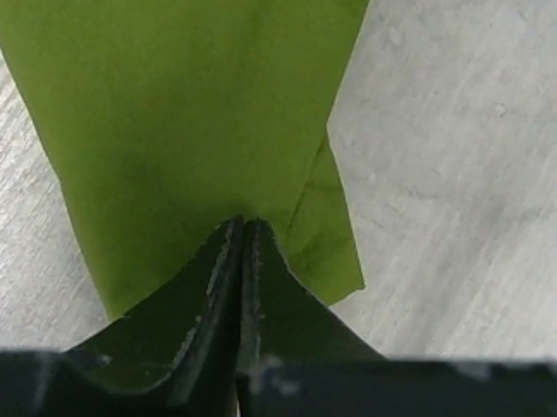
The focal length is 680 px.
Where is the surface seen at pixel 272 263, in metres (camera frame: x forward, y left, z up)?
(0.115, 0.001, -0.009)

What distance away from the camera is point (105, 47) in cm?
13.7

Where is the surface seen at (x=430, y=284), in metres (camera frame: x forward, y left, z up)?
(0.176, -0.039, -0.019)

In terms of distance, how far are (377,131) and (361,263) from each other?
3.3 centimetres

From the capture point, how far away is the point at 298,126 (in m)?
0.156

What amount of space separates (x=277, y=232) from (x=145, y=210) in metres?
0.031

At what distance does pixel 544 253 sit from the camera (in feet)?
0.598

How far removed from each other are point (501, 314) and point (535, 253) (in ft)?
0.062

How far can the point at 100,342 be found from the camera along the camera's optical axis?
0.274 feet

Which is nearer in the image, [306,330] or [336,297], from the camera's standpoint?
[306,330]

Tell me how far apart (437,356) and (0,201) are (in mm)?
118

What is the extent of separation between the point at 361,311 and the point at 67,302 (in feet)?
0.233

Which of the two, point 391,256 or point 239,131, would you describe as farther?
point 391,256

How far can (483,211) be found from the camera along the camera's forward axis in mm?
177

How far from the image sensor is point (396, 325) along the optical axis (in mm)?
175

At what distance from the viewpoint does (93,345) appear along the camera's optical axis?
0.271 feet

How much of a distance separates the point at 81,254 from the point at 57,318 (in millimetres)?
15

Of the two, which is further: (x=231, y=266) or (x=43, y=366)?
(x=231, y=266)

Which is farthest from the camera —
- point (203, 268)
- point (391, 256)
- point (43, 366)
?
point (391, 256)

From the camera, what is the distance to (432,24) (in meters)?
0.166

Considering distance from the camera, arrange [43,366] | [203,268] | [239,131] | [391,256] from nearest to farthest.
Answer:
[43,366] → [203,268] → [239,131] → [391,256]

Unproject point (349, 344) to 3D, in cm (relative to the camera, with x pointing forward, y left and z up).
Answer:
(8.4, -0.9, -1.6)

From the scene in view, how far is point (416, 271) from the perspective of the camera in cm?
17.4
